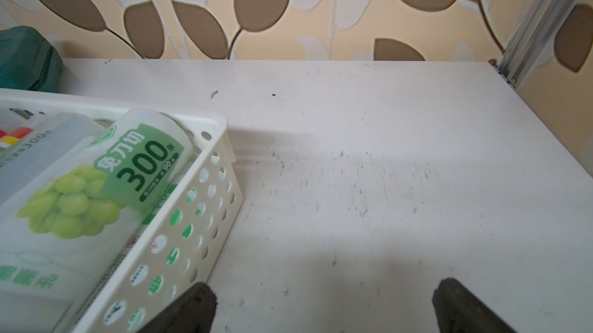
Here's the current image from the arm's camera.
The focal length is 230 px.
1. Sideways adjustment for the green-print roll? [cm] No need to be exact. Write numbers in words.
Left twelve centimetres.
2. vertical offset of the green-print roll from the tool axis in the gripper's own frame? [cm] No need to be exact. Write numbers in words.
Up two centimetres.
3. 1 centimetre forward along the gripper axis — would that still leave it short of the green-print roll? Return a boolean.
True
